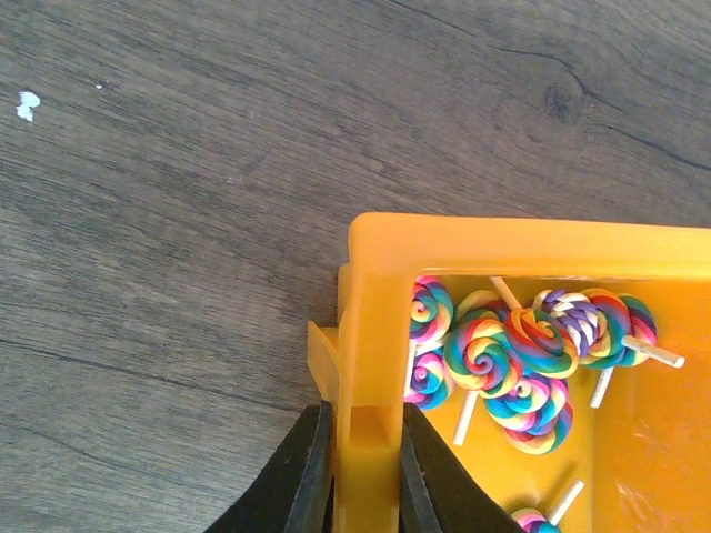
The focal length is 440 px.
**Judge whether the surface at (84,162) lies more than 70 millimetres away from the camera.**
Yes

**Could you tell me how far apart the surface at (542,223) and the surface at (23,302) really are?**
I'd say 139 millimetres.

**Estimate depth: the surface at (437,227).**
Its depth is about 71 millimetres.

